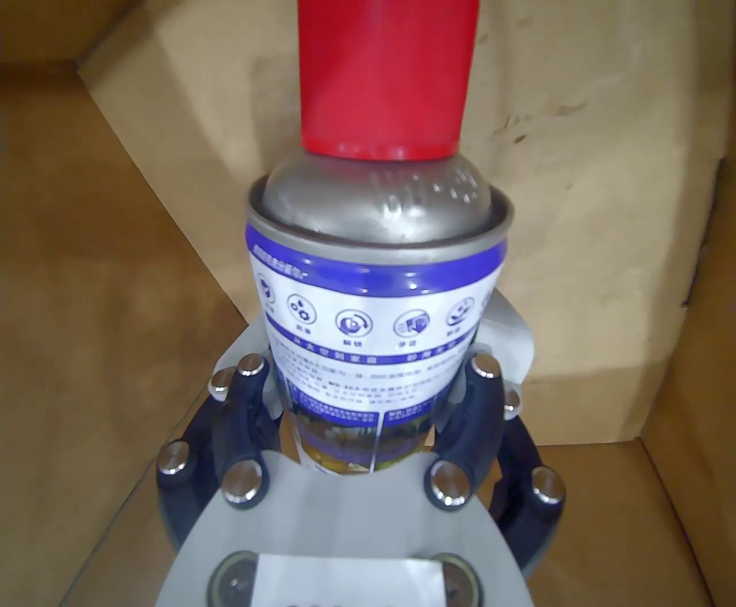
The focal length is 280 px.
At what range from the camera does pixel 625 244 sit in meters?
0.10

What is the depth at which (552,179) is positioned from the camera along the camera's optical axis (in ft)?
0.30

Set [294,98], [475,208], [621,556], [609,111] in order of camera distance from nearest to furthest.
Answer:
[475,208] < [609,111] < [294,98] < [621,556]

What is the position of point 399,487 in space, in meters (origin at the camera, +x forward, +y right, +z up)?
(0.058, 0.009, -0.041)

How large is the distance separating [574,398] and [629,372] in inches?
1.23

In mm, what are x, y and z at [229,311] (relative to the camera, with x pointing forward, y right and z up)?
(180, -84, -11)

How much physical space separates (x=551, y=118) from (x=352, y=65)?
0.08 metres

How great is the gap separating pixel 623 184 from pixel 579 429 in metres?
0.15

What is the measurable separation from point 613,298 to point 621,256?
21mm

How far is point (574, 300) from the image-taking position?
115mm

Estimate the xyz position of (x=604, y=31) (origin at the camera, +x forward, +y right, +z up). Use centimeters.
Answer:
(7.0, 7.5, 8.0)

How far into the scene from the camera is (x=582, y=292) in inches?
4.43

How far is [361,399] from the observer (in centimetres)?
7.2

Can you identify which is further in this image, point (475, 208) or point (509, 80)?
point (509, 80)

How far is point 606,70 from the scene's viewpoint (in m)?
0.07

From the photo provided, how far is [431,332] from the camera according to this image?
6.0cm

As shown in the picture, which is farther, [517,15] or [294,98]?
[294,98]

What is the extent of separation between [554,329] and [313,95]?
0.454ft

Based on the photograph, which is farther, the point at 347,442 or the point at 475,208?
the point at 347,442

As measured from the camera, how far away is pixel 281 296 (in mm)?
61

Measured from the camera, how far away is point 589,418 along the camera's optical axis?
0.16 metres

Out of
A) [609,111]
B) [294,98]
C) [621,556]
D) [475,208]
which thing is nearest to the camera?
[475,208]

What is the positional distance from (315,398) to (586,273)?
117 mm
